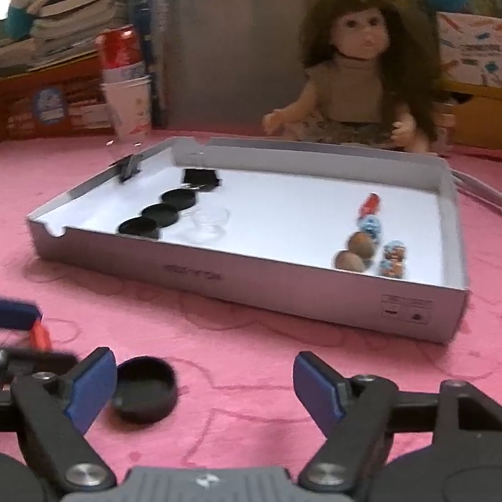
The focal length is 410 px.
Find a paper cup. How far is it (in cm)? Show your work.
Location: (128, 100)
Edge pixels: (109, 114), (150, 108)
Size in the image = sqrt((150 - 109)^2 + (114 - 108)^2) = 41 px
Real size ≈ 6.5 cm
Depth = focal length * real size / size in the image = 410 * 6.5 / 41 = 65.0 cm
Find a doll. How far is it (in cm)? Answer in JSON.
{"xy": [368, 60], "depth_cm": 42.1}
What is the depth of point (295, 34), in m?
0.519
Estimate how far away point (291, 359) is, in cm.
20.2
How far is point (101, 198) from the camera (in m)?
0.375
